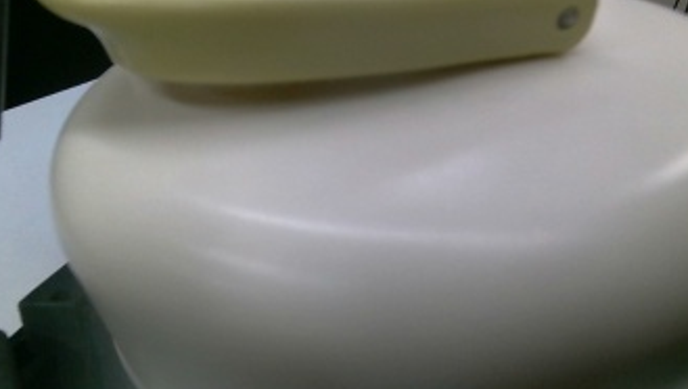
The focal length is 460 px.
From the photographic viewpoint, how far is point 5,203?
0.804ft

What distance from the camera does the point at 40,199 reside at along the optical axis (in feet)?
0.80

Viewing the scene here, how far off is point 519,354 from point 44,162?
1.006 ft

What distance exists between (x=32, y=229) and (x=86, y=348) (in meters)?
0.19

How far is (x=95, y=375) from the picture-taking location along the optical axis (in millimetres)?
73

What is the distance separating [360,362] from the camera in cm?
5.0

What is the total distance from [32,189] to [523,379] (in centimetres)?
28.2

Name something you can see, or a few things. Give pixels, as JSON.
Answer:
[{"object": "lid", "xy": [337, 32]}]

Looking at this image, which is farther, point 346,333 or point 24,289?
point 24,289

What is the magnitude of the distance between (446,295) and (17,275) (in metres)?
0.21

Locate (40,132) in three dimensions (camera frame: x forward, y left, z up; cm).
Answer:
(31.3, 20.8, 4.2)

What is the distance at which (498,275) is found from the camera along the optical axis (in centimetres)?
5.2

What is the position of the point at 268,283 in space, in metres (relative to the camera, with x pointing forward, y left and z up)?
(0.053, 0.009, -0.010)

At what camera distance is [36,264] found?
0.20 m

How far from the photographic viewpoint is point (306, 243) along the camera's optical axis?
0.177 ft

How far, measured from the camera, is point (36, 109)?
34.5 cm

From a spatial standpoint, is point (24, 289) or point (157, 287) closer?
point (157, 287)
